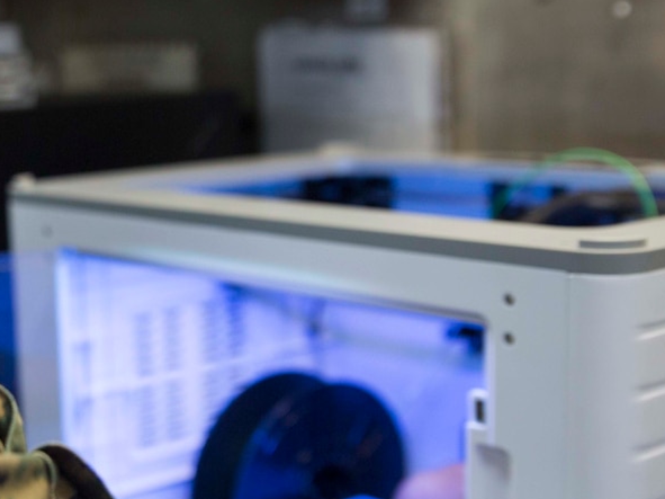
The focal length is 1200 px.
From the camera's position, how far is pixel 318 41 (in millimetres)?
1596

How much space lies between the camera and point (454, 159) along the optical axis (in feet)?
4.07

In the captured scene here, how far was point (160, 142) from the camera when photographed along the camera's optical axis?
4.82 feet

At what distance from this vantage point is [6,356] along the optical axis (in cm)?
108

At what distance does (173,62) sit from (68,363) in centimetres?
77

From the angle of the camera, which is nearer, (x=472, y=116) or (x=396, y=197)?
(x=396, y=197)

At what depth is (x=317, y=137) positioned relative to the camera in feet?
5.28

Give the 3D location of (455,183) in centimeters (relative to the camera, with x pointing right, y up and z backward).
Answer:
(11, 6, -115)

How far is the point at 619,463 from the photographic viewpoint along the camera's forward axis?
2.26ft

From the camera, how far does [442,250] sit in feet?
2.44

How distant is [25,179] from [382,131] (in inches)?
24.1

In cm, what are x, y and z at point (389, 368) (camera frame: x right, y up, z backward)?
(5, -11, -109)

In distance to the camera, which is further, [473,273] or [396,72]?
[396,72]

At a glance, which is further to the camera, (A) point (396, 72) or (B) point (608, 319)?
(A) point (396, 72)

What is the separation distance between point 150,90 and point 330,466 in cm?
74

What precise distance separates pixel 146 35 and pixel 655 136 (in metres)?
0.76

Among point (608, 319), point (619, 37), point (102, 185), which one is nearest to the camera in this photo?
point (608, 319)

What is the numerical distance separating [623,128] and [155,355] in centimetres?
61

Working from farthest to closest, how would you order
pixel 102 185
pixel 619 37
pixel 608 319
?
pixel 619 37
pixel 102 185
pixel 608 319

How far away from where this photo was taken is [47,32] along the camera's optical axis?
1868mm

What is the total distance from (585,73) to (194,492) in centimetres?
66

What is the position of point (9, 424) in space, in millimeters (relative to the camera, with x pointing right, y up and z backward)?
(-138, -76, -502)

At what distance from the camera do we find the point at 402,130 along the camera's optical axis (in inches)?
59.8
